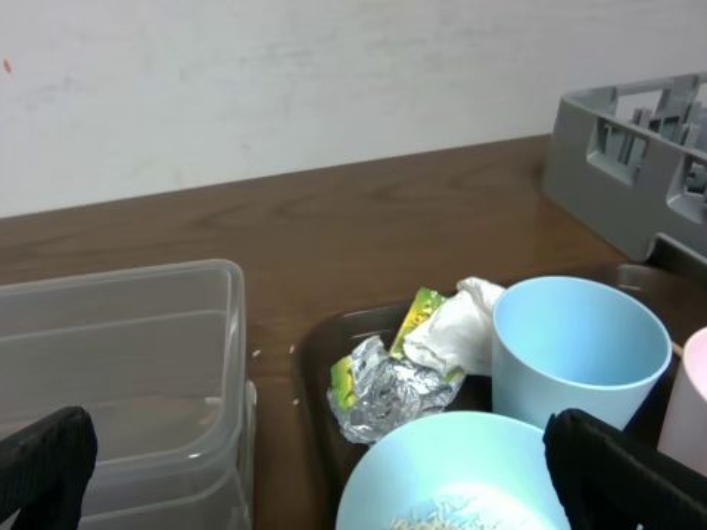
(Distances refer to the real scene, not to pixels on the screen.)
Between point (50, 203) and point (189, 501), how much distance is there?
0.509m

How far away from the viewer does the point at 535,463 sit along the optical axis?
0.223 metres

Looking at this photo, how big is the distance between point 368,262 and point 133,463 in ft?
0.969

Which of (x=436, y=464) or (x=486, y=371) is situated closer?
(x=436, y=464)

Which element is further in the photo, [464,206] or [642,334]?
[464,206]

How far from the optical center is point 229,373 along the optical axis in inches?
7.88

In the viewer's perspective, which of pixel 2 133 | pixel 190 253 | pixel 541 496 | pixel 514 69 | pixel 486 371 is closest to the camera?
pixel 541 496

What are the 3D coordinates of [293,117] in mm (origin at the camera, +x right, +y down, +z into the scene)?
(-73, -179, 575)

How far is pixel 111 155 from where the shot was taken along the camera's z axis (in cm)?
54.5

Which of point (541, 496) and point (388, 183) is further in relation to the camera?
point (388, 183)

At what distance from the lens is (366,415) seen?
0.256 metres

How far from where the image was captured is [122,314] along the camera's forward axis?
10.60 inches

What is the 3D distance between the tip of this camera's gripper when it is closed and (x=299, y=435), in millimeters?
202

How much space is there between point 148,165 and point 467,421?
0.489m

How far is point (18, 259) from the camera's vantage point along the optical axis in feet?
1.545

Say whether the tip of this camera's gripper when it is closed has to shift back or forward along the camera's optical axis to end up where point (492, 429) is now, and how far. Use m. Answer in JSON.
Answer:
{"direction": "forward", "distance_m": 0.135}

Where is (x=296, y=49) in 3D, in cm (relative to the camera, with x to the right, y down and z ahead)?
(-6.5, -24.4, 53.6)

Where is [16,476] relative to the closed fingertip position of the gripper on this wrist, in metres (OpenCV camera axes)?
(-0.044, -0.002, -0.027)

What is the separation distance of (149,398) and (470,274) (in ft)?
0.882

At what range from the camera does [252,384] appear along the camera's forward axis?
29.9cm

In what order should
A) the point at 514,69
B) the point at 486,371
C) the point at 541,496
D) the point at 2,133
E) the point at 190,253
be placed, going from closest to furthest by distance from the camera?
the point at 541,496
the point at 486,371
the point at 190,253
the point at 2,133
the point at 514,69

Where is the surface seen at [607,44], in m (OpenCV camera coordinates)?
(0.323, -0.281, 0.625)

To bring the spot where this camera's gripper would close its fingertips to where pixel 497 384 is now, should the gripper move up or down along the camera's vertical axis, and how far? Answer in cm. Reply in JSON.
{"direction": "down", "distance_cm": 2.6}

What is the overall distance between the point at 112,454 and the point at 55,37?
433 mm

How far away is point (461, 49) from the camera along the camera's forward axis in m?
0.582

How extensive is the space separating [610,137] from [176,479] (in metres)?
0.436

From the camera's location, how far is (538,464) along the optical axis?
223mm
